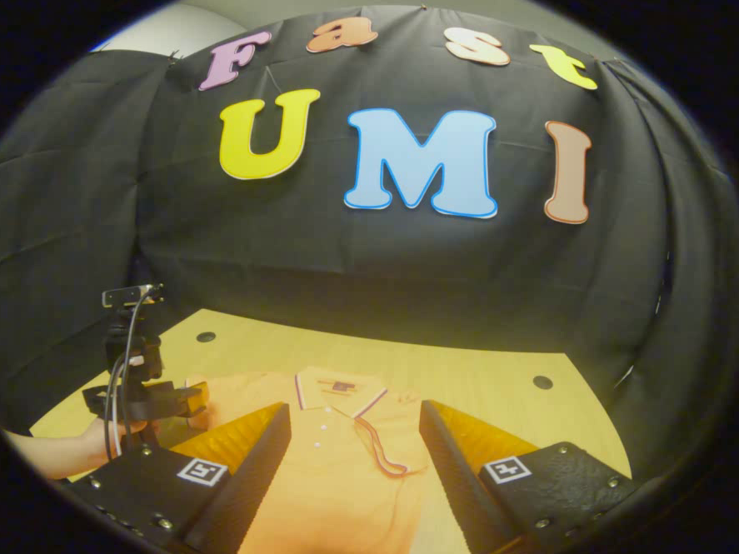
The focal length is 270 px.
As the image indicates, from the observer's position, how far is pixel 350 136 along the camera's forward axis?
0.567 meters

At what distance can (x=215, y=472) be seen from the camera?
0.053 m

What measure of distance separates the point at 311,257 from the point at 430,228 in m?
0.297

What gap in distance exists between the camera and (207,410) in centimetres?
33.5

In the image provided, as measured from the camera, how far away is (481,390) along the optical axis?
1.469ft

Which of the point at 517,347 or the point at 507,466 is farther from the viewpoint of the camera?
the point at 517,347

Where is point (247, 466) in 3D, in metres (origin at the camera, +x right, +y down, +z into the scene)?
(-0.045, 0.080, 0.068)

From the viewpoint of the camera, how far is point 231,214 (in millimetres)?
654

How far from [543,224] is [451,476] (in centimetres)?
63.0

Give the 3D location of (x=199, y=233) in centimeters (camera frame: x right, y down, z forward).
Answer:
(-51.0, -15.7, 67.9)

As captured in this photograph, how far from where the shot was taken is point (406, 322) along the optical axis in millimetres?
638

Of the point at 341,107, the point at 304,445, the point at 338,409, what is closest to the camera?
the point at 304,445

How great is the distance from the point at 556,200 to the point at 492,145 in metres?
0.208

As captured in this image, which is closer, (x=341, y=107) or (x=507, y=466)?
(x=507, y=466)

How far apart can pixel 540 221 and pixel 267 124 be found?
75.8cm

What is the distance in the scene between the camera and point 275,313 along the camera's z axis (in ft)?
2.287

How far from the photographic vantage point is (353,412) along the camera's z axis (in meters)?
0.382

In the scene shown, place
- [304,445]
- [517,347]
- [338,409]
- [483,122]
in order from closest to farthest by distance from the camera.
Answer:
[304,445] → [338,409] → [483,122] → [517,347]

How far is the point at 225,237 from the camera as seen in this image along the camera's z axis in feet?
2.199

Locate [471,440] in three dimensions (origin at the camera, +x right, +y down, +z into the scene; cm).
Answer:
(4.7, 8.2, 9.2)

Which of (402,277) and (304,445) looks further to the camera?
(402,277)

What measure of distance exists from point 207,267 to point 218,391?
1.546ft

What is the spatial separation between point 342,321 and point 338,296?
0.078 metres
